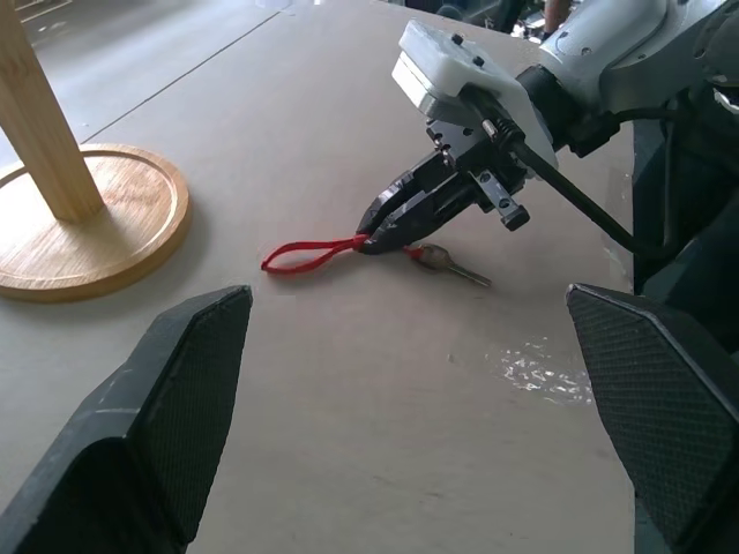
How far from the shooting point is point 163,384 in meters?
0.063

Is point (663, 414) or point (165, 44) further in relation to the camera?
point (165, 44)

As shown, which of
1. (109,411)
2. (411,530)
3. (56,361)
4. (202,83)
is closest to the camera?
(109,411)

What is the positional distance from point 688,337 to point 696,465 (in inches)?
0.71

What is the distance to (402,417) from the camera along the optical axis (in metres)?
0.224

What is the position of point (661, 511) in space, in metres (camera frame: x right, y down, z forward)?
(0.044, 0.036, 0.068)

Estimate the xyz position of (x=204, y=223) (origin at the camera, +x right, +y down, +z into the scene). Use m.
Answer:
(-0.105, -0.035, 0.297)

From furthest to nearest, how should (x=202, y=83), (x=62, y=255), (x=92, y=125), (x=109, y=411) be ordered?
(x=202, y=83)
(x=92, y=125)
(x=62, y=255)
(x=109, y=411)

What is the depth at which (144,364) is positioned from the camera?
0.066 metres

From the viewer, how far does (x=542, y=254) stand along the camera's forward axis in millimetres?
309

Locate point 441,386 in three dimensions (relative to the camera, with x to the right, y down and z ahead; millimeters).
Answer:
(38, 56, 238)

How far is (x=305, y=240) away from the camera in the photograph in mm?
293

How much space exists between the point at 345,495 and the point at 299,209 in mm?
185

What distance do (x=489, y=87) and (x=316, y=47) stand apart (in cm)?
33.4

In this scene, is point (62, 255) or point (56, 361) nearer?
point (56, 361)

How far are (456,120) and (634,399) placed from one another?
0.173 meters

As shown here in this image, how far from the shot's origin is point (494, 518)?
0.198 meters

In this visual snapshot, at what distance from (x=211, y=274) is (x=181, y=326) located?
0.680 ft

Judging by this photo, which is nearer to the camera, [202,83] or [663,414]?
[663,414]

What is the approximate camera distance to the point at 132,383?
6.3cm

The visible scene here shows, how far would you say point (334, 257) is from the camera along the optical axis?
0.286 meters

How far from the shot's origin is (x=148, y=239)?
272 millimetres

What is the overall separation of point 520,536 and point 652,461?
0.493 feet
